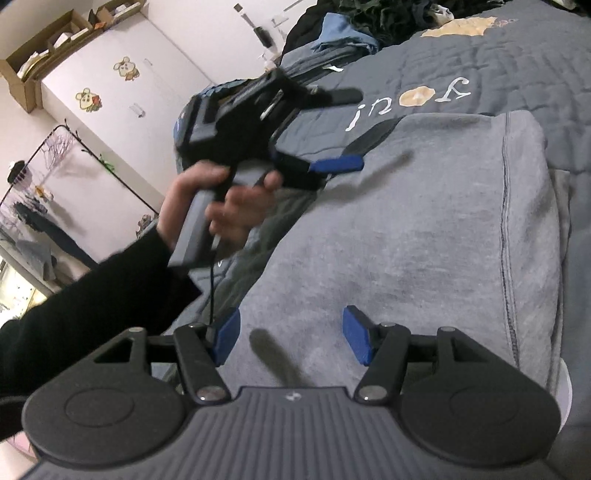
Query: How far does pixel (322, 14) sit from the wardrobe at (122, 92)?
(A) 83 cm
(B) 617 cm
(C) 317 cm
(D) 163 cm
Result: D
Query: Which is at less depth: pixel (63, 276) or pixel (322, 14)?
(A) pixel (63, 276)
(B) pixel (322, 14)
Result: B
Query: Depth estimate for the wardrobe at (122, 92), please.
(A) 162 cm
(B) 247 cm
Result: A
Query: What's the z-distance of pixel (231, 192) from the camera?
(A) 23 cm
(B) 34 cm
Result: A
Query: Let me know the depth of pixel (307, 176).
(A) 29 cm
(B) 49 cm
(C) 18 cm
Result: A
